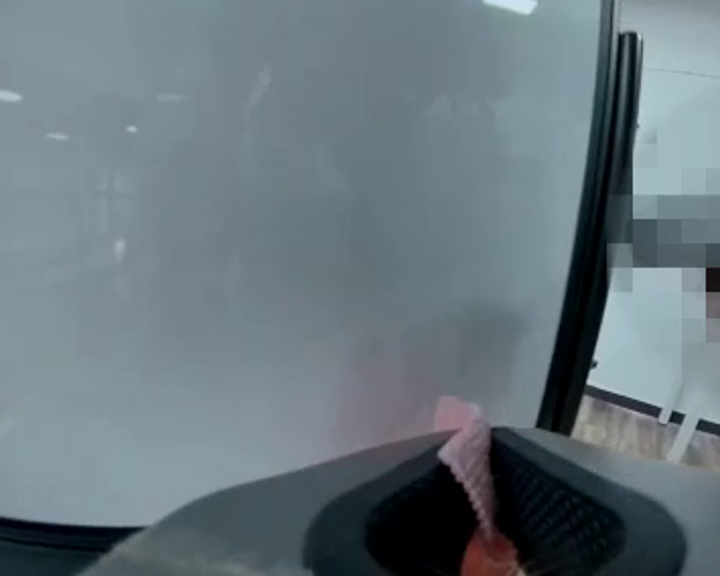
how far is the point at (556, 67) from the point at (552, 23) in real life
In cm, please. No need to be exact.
3 centimetres
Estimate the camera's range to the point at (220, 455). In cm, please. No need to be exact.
15 centimetres
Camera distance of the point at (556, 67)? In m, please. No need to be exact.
0.13 metres
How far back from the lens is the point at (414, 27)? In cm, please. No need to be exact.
12 centimetres
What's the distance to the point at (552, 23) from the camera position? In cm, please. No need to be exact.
12 centimetres
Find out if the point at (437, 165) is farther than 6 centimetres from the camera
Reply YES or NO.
YES
